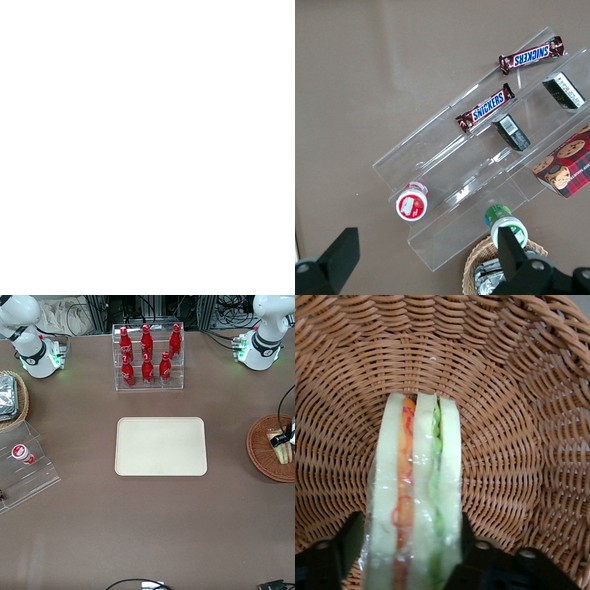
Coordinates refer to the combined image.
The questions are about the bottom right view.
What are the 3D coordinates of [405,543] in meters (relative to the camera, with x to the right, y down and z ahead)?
(-0.019, 0.050, 0.116)

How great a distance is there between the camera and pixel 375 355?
173mm

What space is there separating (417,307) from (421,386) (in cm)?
5.3

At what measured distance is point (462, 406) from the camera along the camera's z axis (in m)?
0.18

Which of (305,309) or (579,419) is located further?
(579,419)

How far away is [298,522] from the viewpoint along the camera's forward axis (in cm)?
19.5

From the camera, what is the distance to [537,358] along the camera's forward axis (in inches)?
6.21

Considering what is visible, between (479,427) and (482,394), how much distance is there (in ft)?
0.08

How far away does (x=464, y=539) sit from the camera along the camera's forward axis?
124 mm

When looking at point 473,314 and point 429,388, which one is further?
point 429,388

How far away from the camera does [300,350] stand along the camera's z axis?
6.17 inches

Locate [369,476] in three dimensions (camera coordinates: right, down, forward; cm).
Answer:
(-5.5, 2.5, 17.8)

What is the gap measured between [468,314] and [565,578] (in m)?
0.15

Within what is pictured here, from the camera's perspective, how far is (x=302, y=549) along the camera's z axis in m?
0.19

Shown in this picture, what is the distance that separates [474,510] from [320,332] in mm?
175

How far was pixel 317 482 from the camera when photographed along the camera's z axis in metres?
0.19

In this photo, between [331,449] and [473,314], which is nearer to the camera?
[473,314]
